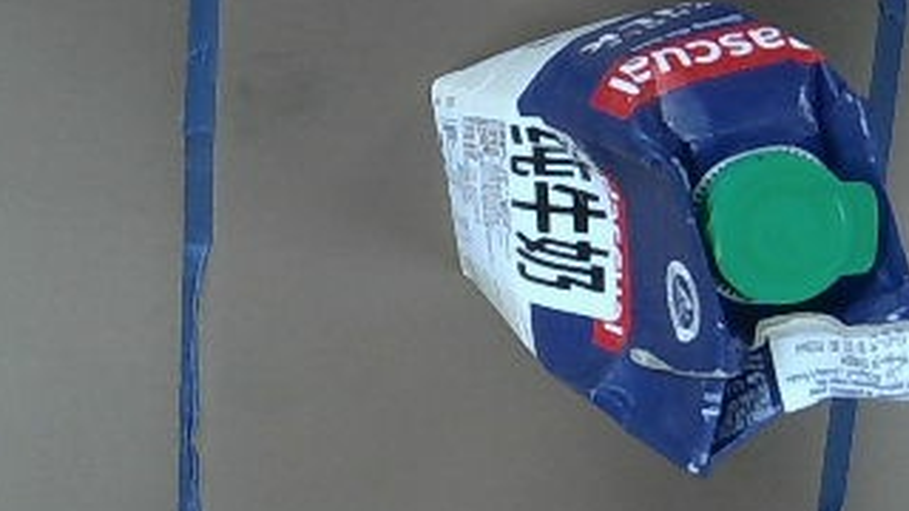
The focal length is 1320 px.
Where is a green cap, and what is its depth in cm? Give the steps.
Position in the image: (793, 225)
Opposite edges: (708, 236), (877, 212)
Apparent span = √((877 − 708)² + (236 − 212)²) = 171 px
Actual span ≈ 3.4 cm
Distance from the camera = focal length × actual span ÷ apparent span = 1320 × 3.4 ÷ 171 = 26.2 cm
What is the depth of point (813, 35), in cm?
44.7
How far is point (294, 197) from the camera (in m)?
0.448
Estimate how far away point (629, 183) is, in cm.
29.0
